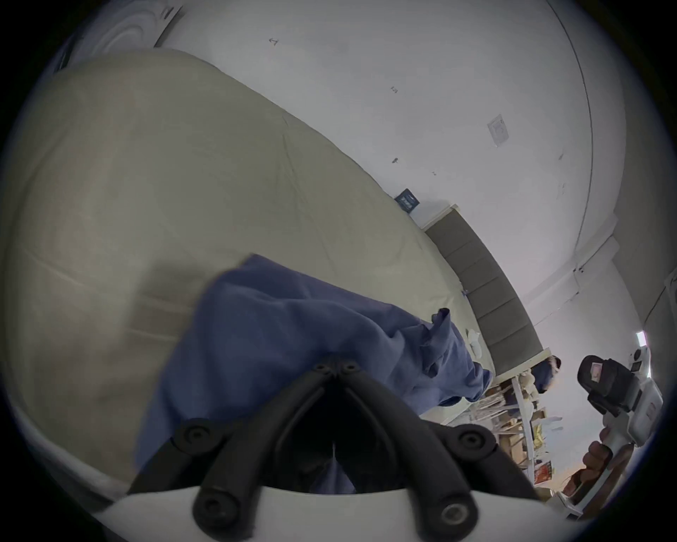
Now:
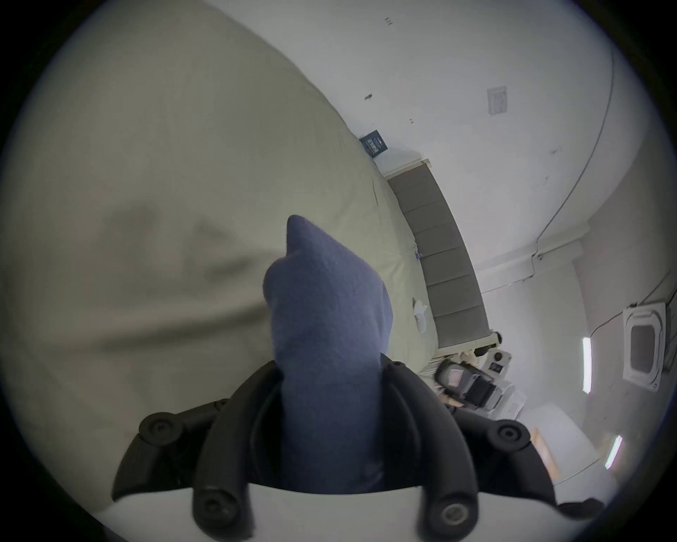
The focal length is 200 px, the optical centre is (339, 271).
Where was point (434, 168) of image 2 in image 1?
[462, 211]
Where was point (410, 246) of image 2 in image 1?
[455, 284]
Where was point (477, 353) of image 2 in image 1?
[533, 371]
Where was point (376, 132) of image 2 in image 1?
[407, 190]
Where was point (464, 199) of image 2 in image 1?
[496, 234]
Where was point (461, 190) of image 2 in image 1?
[491, 225]
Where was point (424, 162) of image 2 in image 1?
[453, 208]
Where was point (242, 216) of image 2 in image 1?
[348, 250]
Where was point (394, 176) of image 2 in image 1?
[430, 227]
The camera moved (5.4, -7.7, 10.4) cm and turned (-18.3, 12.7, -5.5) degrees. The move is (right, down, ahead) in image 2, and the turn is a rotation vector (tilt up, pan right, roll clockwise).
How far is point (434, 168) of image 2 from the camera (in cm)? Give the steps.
In image 1: (462, 211)
Lens distortion: too large to triangulate
Depth by eye ≈ 127.7 cm
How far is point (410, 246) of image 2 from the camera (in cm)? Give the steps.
In image 1: (455, 284)
Lens distortion: too large to triangulate
Depth by eye ≈ 94.4 cm
